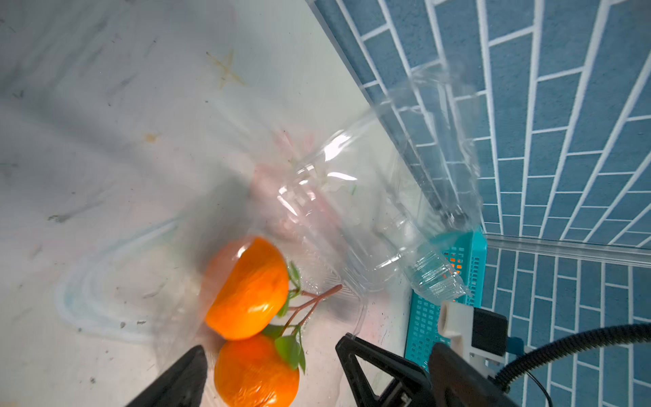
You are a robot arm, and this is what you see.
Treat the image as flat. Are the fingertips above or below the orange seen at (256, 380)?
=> The fingertips appear above the orange seen at (256, 380) in the image.
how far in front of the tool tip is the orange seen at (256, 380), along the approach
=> The orange seen at (256, 380): 2.6 centimetres.
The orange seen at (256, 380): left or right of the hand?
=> Left!
